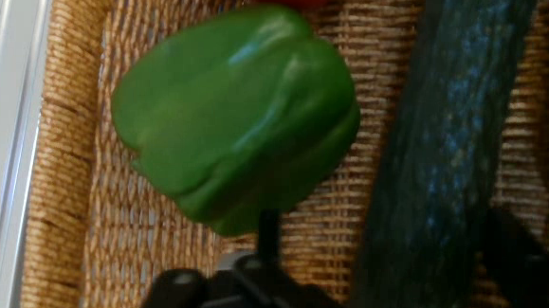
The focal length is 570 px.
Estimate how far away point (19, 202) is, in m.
0.34
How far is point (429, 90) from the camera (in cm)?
18.9
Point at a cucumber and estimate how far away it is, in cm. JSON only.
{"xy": [432, 189], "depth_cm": 18.4}
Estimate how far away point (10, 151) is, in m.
0.35
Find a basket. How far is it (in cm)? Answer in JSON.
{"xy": [101, 234], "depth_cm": 22.5}
